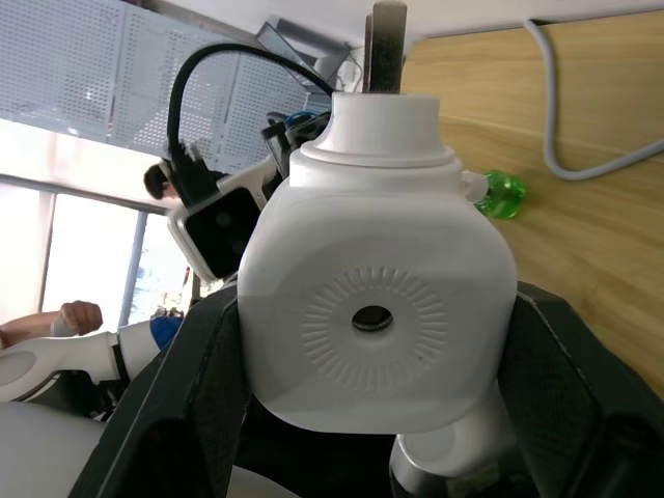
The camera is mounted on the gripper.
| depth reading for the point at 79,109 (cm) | 120.7 |
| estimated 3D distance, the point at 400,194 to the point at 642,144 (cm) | 30.7 |
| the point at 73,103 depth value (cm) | 119.4 |
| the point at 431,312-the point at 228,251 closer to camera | point at 431,312 |
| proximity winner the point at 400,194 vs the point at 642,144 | point at 400,194 |
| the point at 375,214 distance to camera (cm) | 7.4 |
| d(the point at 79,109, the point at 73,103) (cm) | 2.2 |
